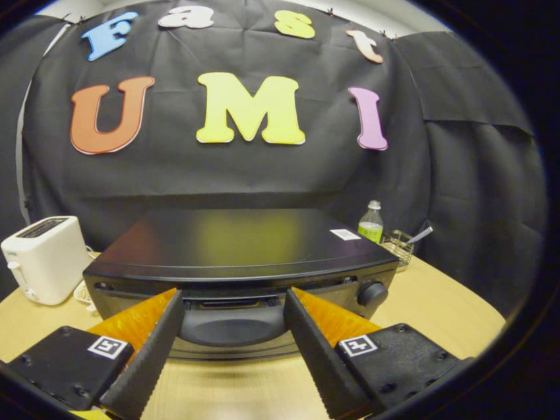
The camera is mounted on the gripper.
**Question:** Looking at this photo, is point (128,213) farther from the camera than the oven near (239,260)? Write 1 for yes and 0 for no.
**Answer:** 1

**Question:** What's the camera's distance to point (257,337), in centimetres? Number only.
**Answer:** 11.9

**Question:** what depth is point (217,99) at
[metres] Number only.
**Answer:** 0.564

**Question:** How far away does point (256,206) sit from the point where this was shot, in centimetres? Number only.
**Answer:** 61.7

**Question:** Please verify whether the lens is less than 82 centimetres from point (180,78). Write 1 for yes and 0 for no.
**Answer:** 1

